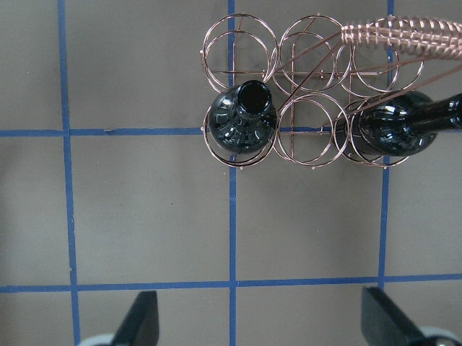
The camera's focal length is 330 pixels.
Is the basket seen at (311, 50) left or right of the robot hand?
(A) left (B) right
B
So how far away from us is the basket seen at (311, 50) in this picture?
(A) 77.5 in (B) 9.8 in (C) 38.9 in (D) 19.5 in
D
